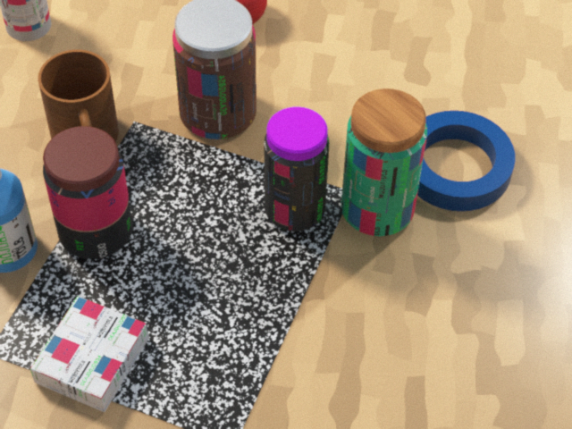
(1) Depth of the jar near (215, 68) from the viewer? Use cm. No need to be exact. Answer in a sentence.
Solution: Along the camera's viewing axis, the jar near (215, 68) is 119 centimetres out.
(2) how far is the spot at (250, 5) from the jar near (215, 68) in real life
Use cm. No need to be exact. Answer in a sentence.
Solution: Between the jar near (215, 68) and the spot at (250, 5), the distance is 18 centimetres.
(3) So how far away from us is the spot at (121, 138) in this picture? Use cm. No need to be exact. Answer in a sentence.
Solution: The distance from the camera to the spot at (121, 138) is 128 centimetres.
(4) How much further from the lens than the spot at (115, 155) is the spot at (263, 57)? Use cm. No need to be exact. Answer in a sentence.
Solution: Seen from the camera, the spot at (263, 57) lies further off than the spot at (115, 155) by about 25 centimetres.
